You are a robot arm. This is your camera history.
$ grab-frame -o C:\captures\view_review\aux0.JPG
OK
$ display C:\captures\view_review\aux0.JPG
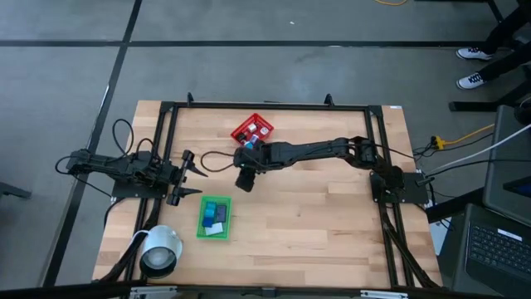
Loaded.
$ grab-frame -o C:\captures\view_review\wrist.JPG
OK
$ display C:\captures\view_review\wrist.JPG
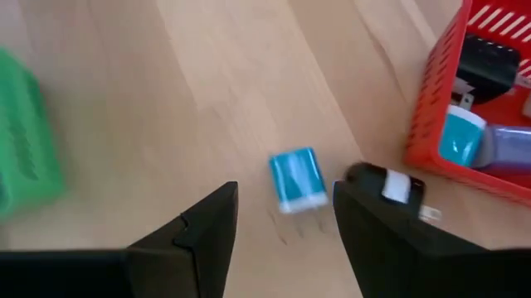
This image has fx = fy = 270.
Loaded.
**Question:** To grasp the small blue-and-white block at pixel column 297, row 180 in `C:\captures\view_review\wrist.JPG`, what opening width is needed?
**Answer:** 26 mm.

